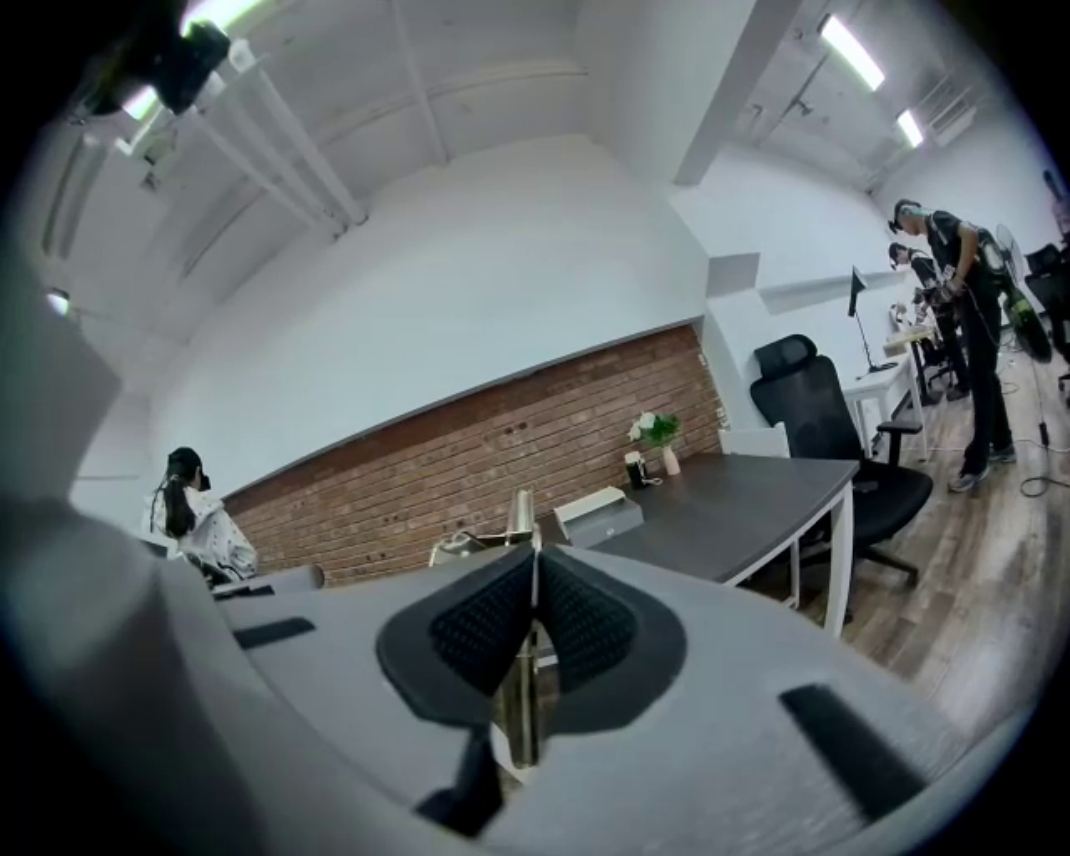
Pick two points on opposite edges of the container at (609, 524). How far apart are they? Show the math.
Actual size ≈ 25.9 cm
Edges: (561, 533), (633, 502)
Size in the image = sqrt((633 - 561)^2 + (533 - 502)^2) = 78 px
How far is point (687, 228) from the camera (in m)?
0.934
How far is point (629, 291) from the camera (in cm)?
111.9
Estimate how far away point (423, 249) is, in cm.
114.7
